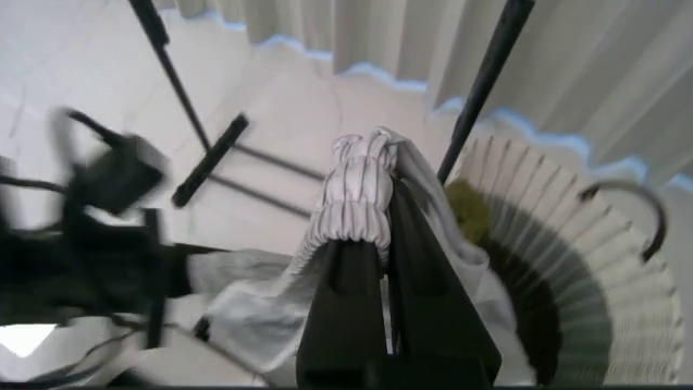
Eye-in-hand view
1. What's farther from the viewpoint: the surface at (246,235) or the surface at (429,105)?
the surface at (429,105)
2. Of the surface at (632,175) and the surface at (168,361), which lies nearer to the camera?
the surface at (168,361)
3. For this image, determine the depth of the surface at (654,269).
~55.9 centimetres
4. What's the camera depth reading for the surface at (200,190)?
~115.2 centimetres
5. distance camera the surface at (397,44)
~127.6 centimetres
6. Q: distance between the surface at (200,190) and the surface at (429,105)?
~89.4 centimetres
